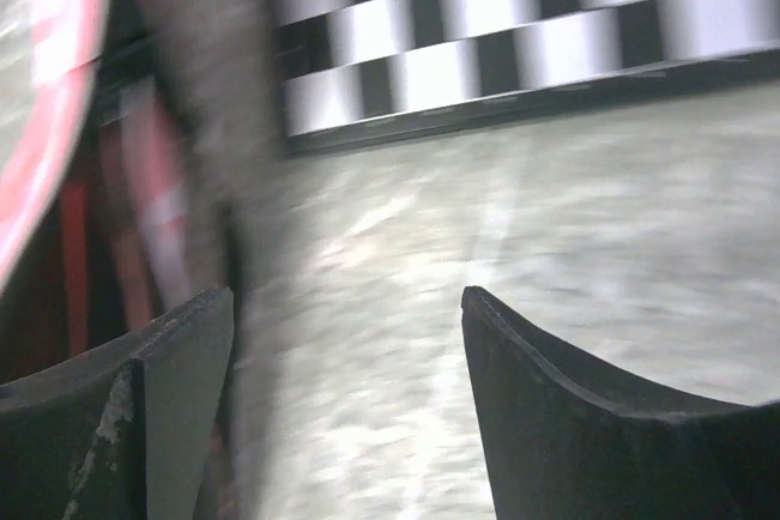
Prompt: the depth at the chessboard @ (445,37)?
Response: Around 0.30m.

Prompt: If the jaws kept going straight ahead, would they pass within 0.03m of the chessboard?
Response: No

